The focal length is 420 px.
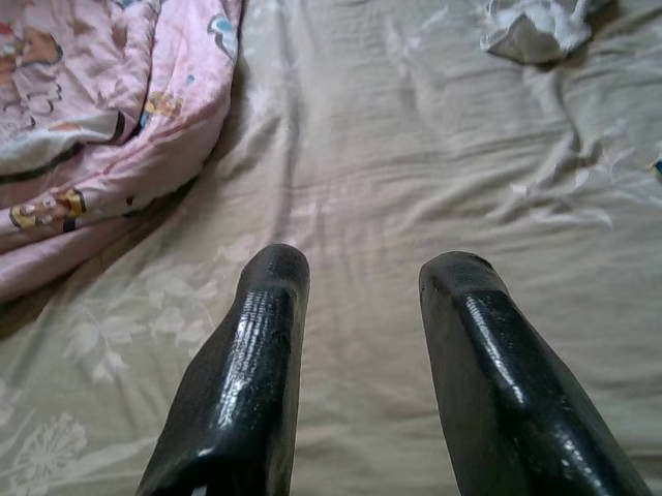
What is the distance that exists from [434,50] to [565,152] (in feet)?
0.865

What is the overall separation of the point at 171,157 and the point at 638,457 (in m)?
0.468

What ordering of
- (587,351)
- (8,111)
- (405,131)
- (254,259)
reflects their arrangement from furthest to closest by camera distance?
(8,111)
(405,131)
(587,351)
(254,259)

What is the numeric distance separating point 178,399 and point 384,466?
25.0 centimetres

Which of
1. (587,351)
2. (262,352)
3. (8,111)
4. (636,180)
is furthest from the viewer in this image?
(8,111)

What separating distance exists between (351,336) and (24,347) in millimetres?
296

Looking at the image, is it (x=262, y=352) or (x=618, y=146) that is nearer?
(x=262, y=352)

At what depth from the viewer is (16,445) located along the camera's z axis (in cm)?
31.7

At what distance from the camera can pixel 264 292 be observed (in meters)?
0.072

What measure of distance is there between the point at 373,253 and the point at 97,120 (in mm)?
371

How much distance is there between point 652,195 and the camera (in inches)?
14.83

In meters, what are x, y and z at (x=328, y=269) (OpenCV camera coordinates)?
(-0.003, 0.019, 0.382)

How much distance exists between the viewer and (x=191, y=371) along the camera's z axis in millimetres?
64

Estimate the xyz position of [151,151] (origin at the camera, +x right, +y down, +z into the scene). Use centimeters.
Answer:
(-18.9, -10.2, 43.6)

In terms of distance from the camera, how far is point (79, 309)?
39.0 centimetres

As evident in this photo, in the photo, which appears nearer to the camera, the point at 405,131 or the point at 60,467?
the point at 60,467

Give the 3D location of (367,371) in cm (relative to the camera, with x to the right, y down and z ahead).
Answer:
(2.7, 9.3, 31.4)

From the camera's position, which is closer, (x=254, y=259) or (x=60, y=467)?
(x=254, y=259)

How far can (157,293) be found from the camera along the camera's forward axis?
391 millimetres

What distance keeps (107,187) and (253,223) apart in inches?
5.94

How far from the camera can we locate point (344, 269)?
379 millimetres

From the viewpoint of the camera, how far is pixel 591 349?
0.970ft

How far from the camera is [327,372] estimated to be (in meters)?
0.318
